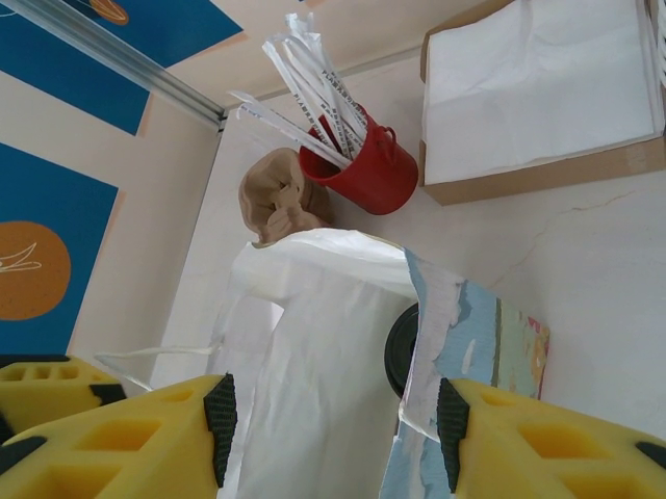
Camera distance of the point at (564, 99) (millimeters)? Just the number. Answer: 374
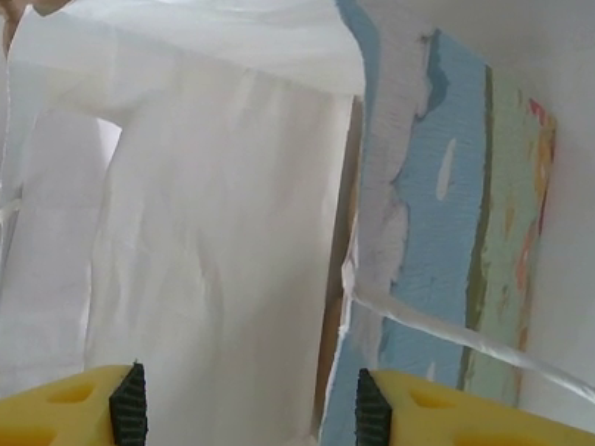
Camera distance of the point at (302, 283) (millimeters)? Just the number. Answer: 347
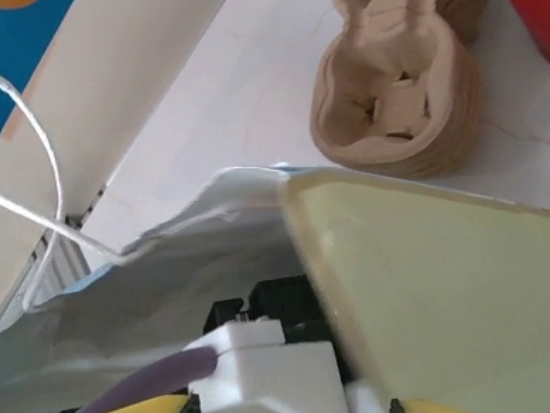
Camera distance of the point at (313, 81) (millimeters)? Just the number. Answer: 554
